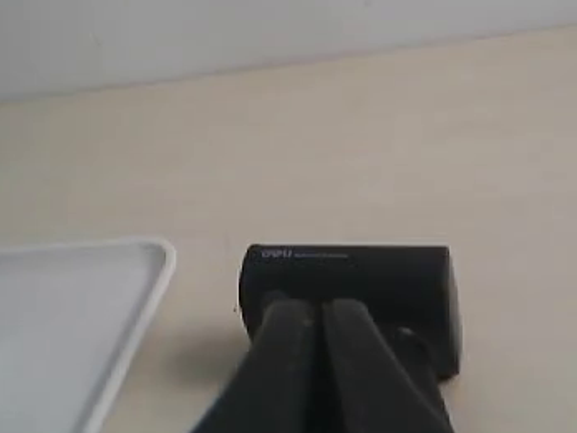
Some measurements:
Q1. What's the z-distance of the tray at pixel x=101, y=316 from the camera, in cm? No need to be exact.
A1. about 49 cm

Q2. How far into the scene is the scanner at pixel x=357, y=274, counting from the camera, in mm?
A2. about 355 mm

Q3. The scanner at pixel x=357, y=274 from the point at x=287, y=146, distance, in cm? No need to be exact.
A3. about 25 cm

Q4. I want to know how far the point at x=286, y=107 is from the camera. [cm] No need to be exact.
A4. about 64 cm

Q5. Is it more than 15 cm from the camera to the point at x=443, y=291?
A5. yep

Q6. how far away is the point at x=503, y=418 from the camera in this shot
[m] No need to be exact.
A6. about 0.36 m

